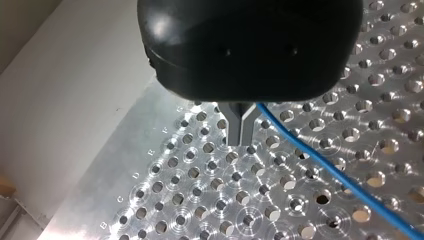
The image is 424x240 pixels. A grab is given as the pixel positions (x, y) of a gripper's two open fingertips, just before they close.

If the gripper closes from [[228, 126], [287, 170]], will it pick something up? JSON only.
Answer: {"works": false, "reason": "misses"}

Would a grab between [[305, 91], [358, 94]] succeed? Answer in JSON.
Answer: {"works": false, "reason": "misses"}

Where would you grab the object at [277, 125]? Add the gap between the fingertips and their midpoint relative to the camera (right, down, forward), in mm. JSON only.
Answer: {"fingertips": [[261, 117], [362, 186]], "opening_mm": 71, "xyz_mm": [52, 10, 173]}

